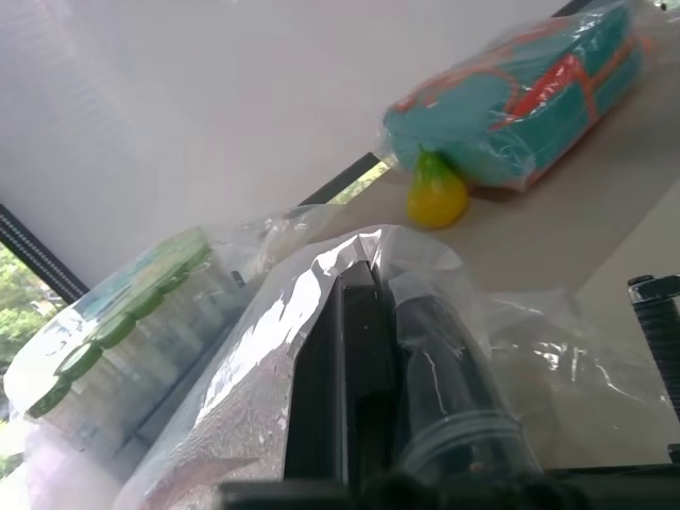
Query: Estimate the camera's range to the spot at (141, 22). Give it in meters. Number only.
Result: 0.500
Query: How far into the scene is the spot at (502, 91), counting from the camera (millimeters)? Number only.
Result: 363
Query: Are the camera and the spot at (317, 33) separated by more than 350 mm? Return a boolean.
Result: True
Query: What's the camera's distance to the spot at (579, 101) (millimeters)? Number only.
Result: 362
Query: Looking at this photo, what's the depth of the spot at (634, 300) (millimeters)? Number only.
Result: 120
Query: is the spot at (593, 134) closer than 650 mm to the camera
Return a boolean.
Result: True
